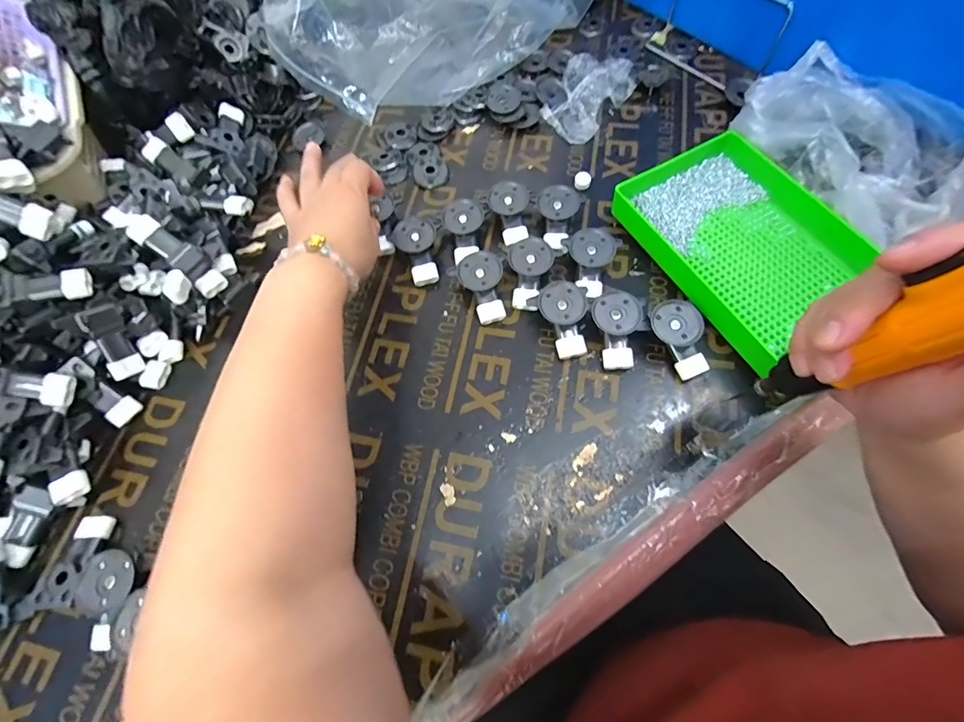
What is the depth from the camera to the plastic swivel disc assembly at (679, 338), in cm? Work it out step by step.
Edges: (664, 301), (704, 373)
Physical size across the line of sight ~ 7.3 cm
Size in pixels = sqrt((704 - 664)**2 + (373 - 301)**2) = 82 px
Focal length ~ 420 px
Distance = focal length * physical size / size in pixels = 420 * 7.3 / 82 = 37.4 cm
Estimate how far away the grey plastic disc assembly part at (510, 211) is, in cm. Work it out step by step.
Edges: (507, 180), (507, 246)
Physical size across the line of sight ~ 6.9 cm
Size in pixels = 246 - 180 = 66 px
Distance = focal length * physical size / size in pixels = 420 * 6.9 / 66 = 43.9 cm
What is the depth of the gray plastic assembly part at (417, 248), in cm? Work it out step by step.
Edges: (404, 218), (436, 282)
Physical size across the line of sight ~ 7.4 cm
Size in pixels = sqrt((436 - 404)**2 + (282 - 218)**2) = 72 px
Distance = focal length * physical size / size in pixels = 420 * 7.4 / 72 = 43.2 cm
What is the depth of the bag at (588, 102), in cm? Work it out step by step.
Edges: (628, 59), (558, 135)
Physical size across the line of sight ~ 12.5 cm
Size in pixels = sqrt((628 - 558)**2 + (135 - 59)**2) = 103 px
Distance = focal length * physical size / size in pixels = 420 * 12.5 / 103 = 51.0 cm
